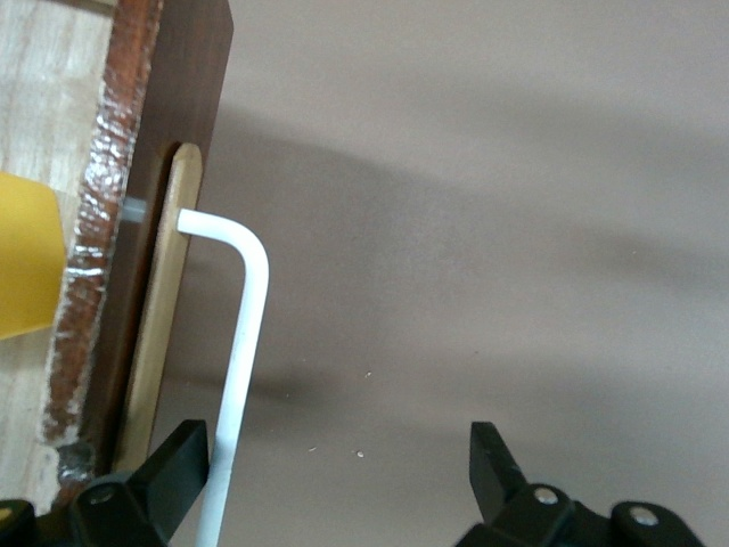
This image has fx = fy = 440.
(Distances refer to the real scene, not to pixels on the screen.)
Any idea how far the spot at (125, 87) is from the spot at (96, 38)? About 103 millimetres
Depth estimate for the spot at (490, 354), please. About 306 millimetres
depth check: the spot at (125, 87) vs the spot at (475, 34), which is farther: The spot at (475, 34)
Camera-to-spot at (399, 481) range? About 300 millimetres
